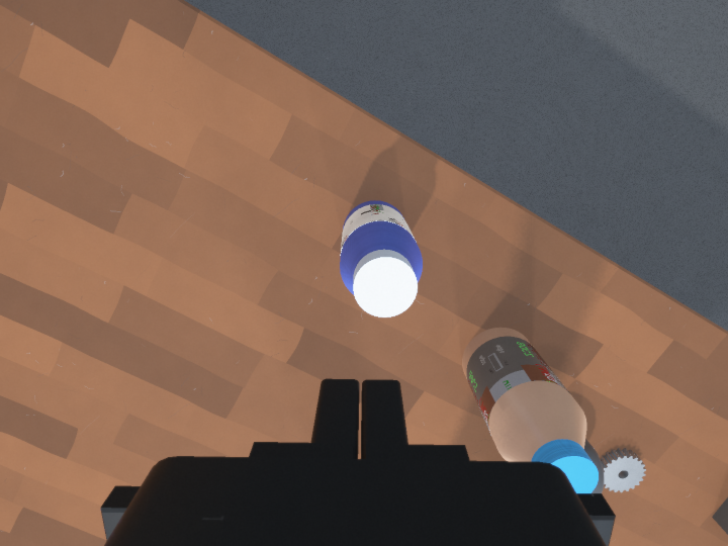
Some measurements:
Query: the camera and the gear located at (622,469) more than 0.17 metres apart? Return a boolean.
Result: True
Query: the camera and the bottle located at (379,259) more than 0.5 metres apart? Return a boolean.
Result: False
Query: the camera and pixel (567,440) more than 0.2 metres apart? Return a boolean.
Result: True
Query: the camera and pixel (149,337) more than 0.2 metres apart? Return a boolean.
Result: True
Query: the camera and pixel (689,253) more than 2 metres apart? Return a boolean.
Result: False
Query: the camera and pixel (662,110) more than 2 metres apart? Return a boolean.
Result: False
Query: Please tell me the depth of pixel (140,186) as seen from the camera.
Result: About 0.310 metres
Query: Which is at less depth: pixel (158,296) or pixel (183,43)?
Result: Pixel (183,43)
